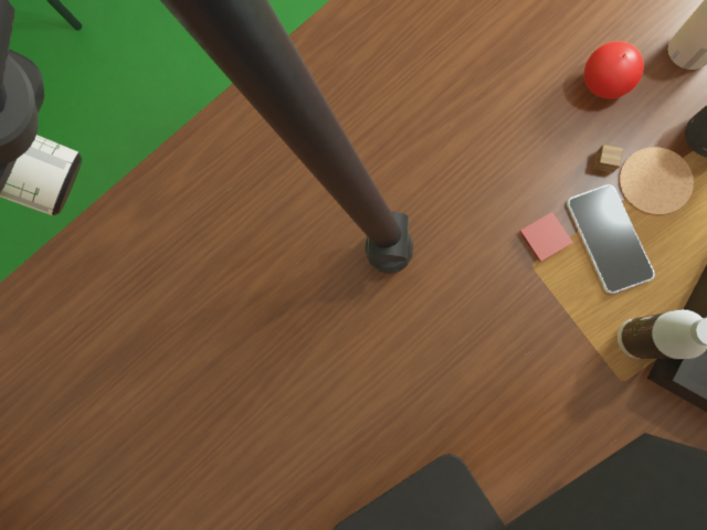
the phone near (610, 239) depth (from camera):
794 mm
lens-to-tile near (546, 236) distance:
801 mm
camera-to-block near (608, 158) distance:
794 mm
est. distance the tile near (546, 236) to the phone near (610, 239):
91 mm
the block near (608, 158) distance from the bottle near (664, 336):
283 mm
